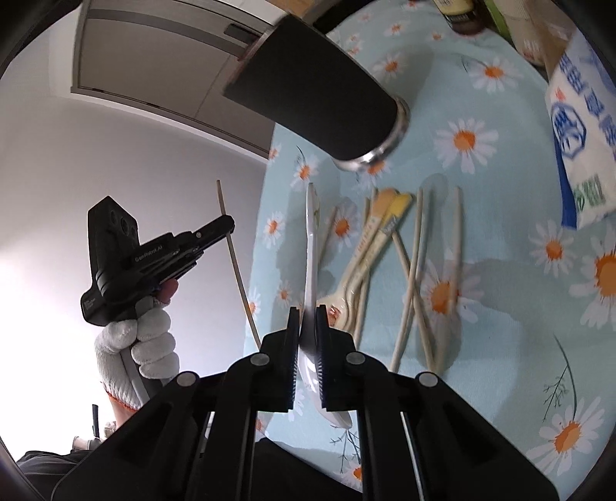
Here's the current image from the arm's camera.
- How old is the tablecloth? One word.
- Unknown
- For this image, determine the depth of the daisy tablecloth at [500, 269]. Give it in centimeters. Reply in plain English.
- Maybe 11.9 cm.
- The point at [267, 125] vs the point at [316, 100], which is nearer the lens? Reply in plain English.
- The closer one is the point at [316, 100].
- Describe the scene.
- A table covered with a light blue, daisy-patterned cloth holds several thin sticks and utensils, a dark cylindrical container and a white and blue bag. A black gripper reaches in from the bottom of the view. On the left, a gloved hand holds another black gripper device with a thin stick at its tip.
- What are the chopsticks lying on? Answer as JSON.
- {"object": "chopsticks", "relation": "on", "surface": "tablecloth"}
